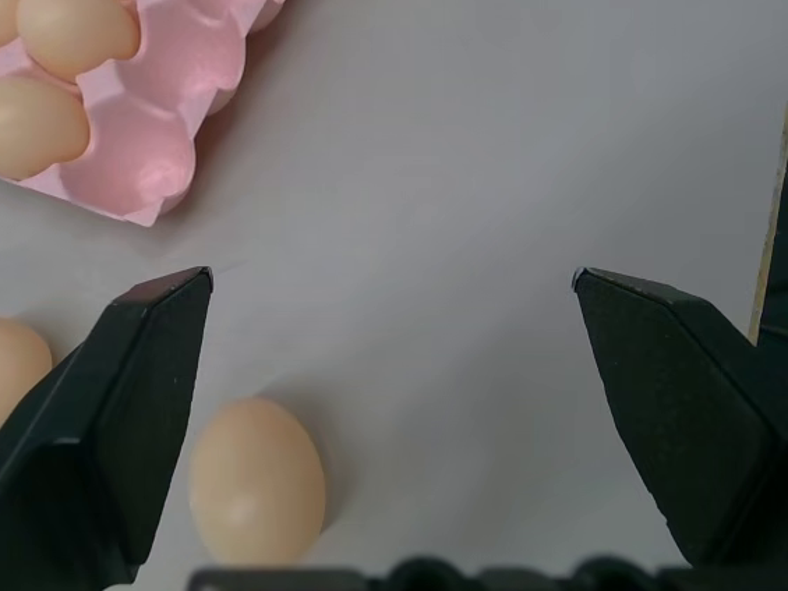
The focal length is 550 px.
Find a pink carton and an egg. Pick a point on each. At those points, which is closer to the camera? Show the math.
Pink carton: pixel (148, 102), depth: about 21.1 cm
Egg: pixel (255, 471), depth: about 14.4 cm
Depths: 14.4 < 21.1
Answer: egg
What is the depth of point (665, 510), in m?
0.075
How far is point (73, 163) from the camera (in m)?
0.202
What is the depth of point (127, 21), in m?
0.215
